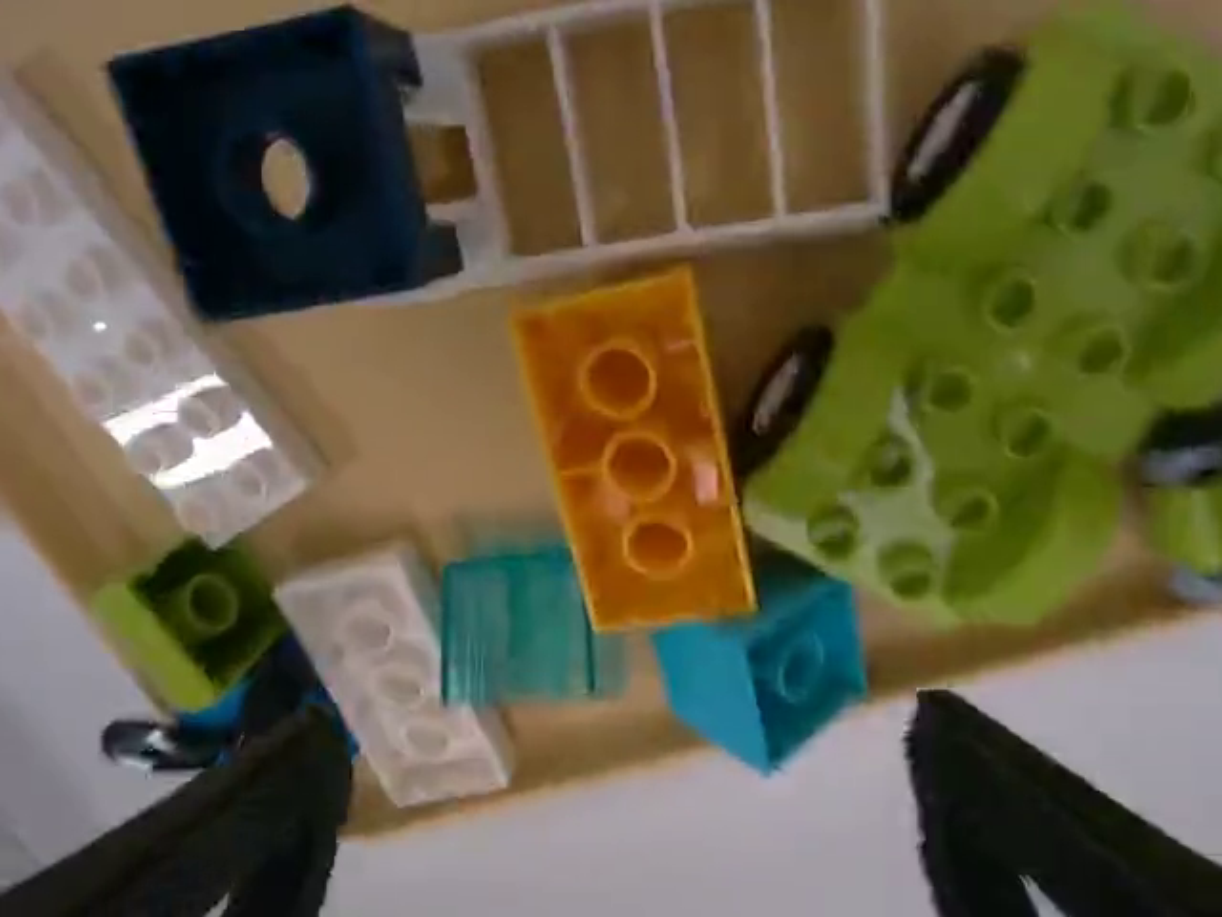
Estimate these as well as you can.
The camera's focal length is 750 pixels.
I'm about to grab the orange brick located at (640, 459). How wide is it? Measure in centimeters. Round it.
3 cm
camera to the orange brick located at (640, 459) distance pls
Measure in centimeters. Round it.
13 cm
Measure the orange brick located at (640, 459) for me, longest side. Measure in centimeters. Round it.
6 cm
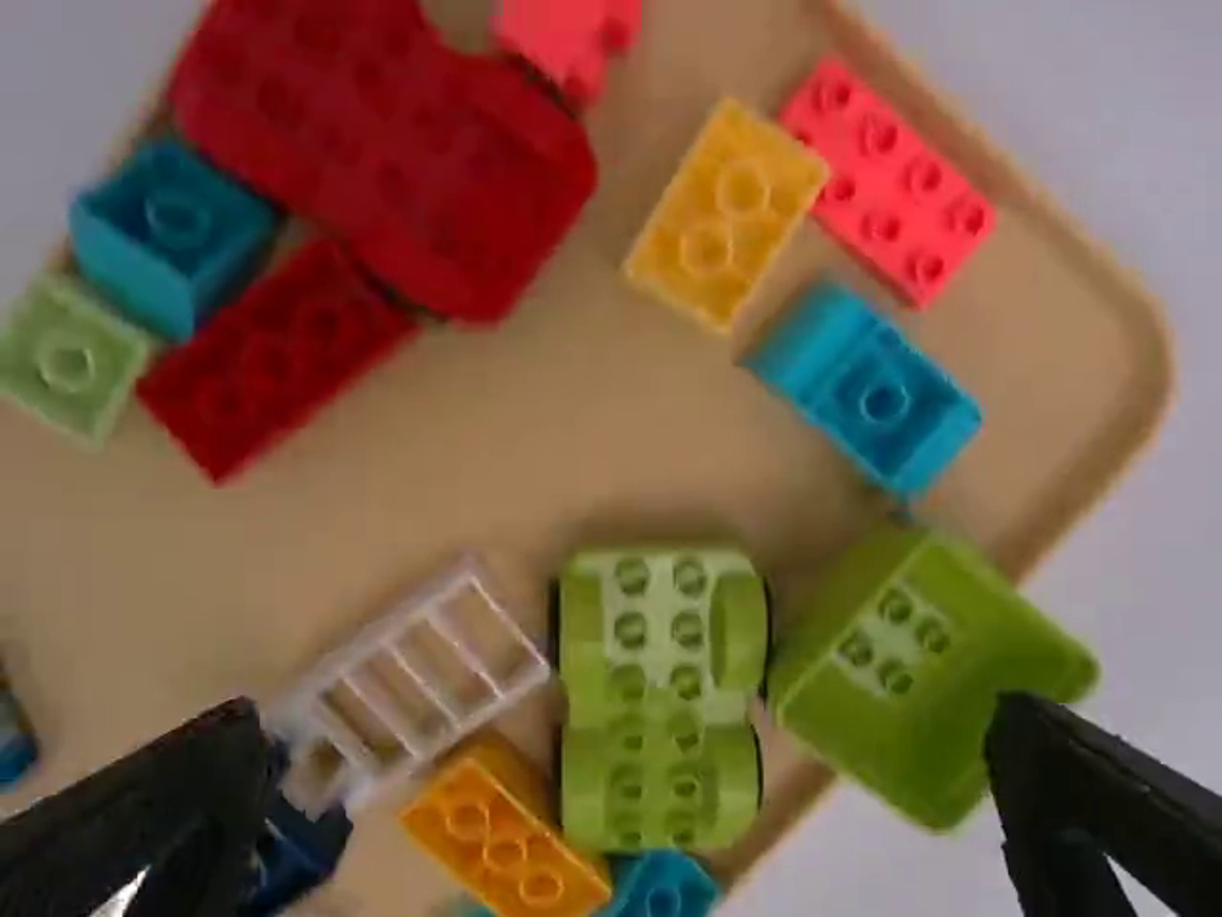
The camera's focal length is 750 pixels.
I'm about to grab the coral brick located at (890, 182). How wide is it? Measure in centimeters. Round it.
3 cm
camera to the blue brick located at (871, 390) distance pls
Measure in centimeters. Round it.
20 cm
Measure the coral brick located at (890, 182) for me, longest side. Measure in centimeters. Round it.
7 cm
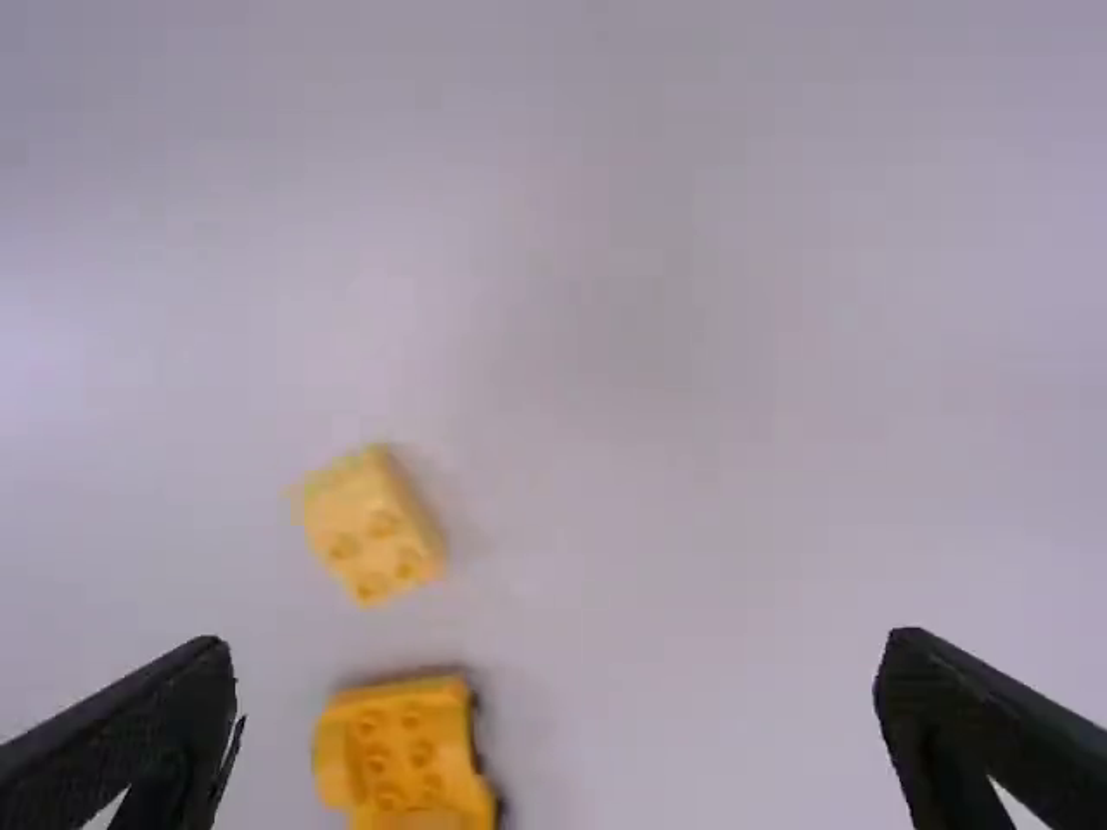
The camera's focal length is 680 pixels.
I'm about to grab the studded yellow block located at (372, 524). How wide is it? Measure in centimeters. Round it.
4 cm
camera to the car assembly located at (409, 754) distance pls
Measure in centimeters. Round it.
24 cm
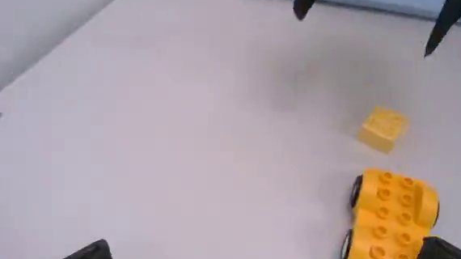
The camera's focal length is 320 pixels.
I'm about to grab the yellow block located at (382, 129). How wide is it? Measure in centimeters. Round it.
3 cm
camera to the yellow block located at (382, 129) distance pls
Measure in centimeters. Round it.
29 cm
